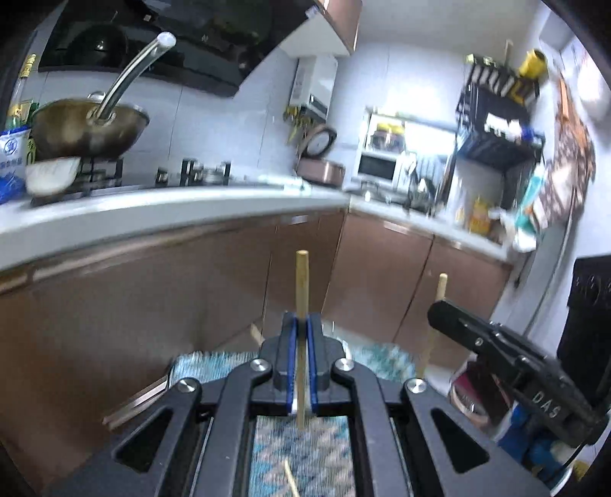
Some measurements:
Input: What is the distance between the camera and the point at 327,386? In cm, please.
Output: Depth: 7.4 centimetres.
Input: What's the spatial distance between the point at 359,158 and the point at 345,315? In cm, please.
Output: I'd say 106.9 centimetres.
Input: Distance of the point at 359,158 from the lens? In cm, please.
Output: Somewhere near 153.2 centimetres.
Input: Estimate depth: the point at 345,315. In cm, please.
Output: Approximately 125.6 centimetres.
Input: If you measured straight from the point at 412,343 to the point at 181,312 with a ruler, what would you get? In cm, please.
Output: Approximately 113.5 centimetres.
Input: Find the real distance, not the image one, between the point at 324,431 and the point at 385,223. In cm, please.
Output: Close to 92.4 centimetres.
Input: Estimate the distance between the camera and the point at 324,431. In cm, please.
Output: 34.2 centimetres or so.
